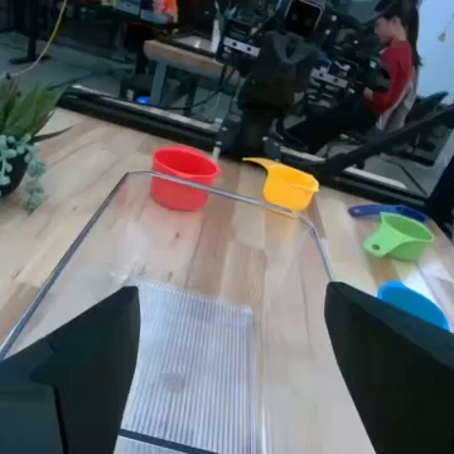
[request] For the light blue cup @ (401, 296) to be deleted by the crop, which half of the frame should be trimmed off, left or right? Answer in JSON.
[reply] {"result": "right"}
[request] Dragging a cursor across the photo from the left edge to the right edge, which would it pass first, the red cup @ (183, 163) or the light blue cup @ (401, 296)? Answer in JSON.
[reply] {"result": "the red cup"}
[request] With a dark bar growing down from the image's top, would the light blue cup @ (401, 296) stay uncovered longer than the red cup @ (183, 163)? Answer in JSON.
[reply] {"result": "yes"}
